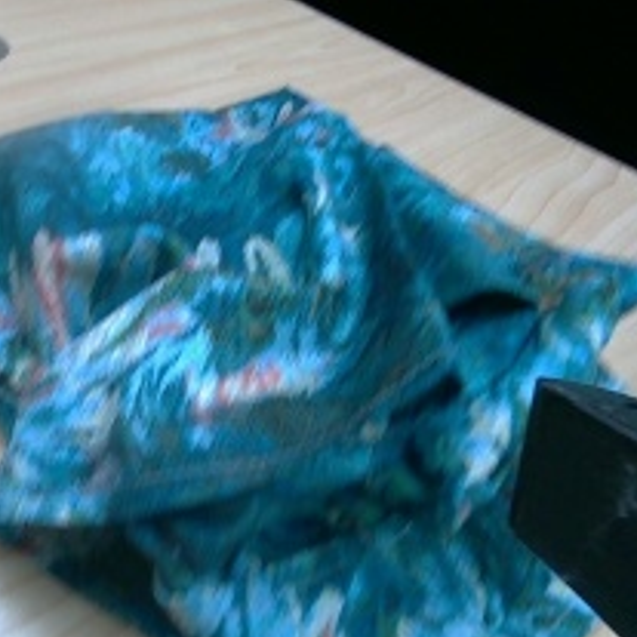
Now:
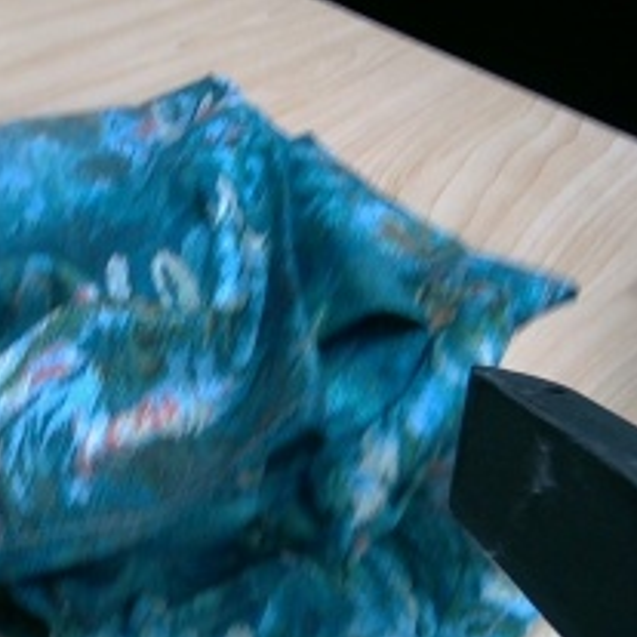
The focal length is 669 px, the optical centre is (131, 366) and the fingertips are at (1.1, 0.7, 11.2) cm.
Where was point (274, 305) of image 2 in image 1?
[386, 280]
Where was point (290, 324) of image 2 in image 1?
[412, 293]
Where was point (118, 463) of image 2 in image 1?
[237, 414]
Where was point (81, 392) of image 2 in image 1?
[193, 350]
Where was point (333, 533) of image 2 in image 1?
[445, 493]
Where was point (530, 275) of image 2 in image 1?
[634, 268]
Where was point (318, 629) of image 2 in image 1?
[400, 602]
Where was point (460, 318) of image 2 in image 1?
[567, 301]
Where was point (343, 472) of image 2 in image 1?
[452, 437]
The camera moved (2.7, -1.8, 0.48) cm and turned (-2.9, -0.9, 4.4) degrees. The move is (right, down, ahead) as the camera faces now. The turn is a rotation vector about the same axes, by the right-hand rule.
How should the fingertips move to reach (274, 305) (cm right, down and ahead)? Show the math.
In image 1: (386, 280)
Lens distortion: small
With the camera's turn undone = (386, 280) rotated by (2.9, 0.9, -4.4) degrees = (392, 225)
Parallax in x = 392 - 274 = 118 px
Pixels from centre = 392 - 131 = 261 px
Depth = (focal length * move right - pixels from centre * move ahead) / parallax = (669 * 2.7 - 261 * 0.48) / 118 = (1806.3 - 125.28) / 118 = 1681.02 / 118 = 14.2 cm
Right of the camera = (x - centre x) * depth / focal length = (274 - 131) * 14.2 / 669 = 3.0 cm
Down from the camera = (y - centre y) * depth / focal length = (305 - 366) * 14.2 / 669 = -1.3 cm
From the fingertips = (right, down, depth) - fingertips = (3.0, -1.3, 14.2) - (1.1, 0.7, 11.2) = (1.9, -2.0, 3.0) cm
Would closing now pinch that exact spot? no
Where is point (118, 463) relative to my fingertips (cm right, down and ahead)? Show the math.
In image 1: (237, 414)
Lens distortion: small
With the camera's turn undone = (237, 414) rotated by (2.9, 0.9, -4.4) degrees = (250, 371)
Parallax in x = 250 - 118 = 132 px
Pixels from centre = 250 - 131 = 119 px
Depth = (focal length * move right - pixels from centre * move ahead) / parallax = (669 * 2.7 - 119 * 0.48) / 132 = (1806.3 - 57.12) / 132 = 1749.18 / 132 = 13.3 cm
Right of the camera = (x - centre x) * depth / focal length = (118 - 131) * 13.3 / 669 = -0.3 cm
Down from the camera = (y - centre y) * depth / focal length = (463 - 366) * 13.3 / 669 = 1.9 cm
From the fingertips = (right, down, depth) - fingertips = (-0.3, 1.9, 13.3) - (1.1, 0.7, 11.2) = (-1.4, 1.2, 2.1) cm
Would closing now pinch that exact spot? no
